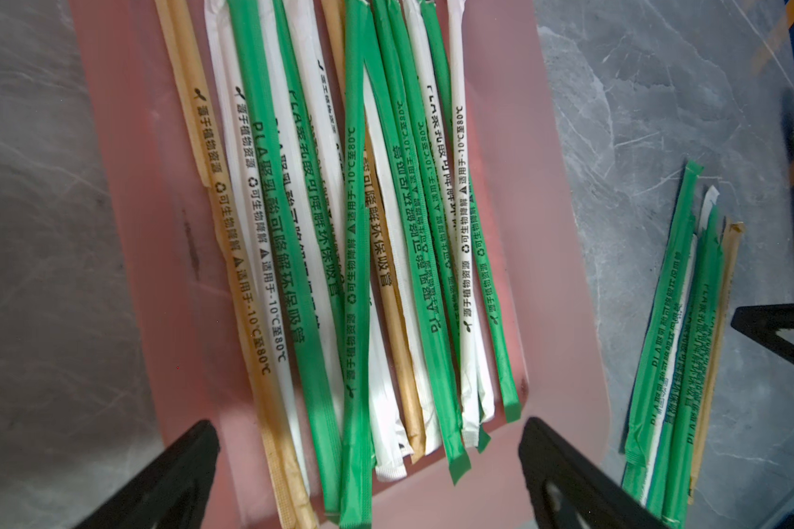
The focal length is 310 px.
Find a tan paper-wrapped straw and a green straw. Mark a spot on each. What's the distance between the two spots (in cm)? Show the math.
Tan paper-wrapped straw: at (735, 230), depth: about 29.4 cm
Green straw: at (289, 268), depth: about 13.3 cm
Gap across the image: about 37.9 cm
Depth gap = 29.4 - 13.3 = 16.1 cm
Distance = sqrt(gap across the image^2 + depth gap^2) = sqrt(37.9^2 + 16.1^2) = 41.2 cm
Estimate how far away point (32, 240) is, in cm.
11.3
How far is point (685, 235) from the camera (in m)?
0.264
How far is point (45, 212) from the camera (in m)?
0.115
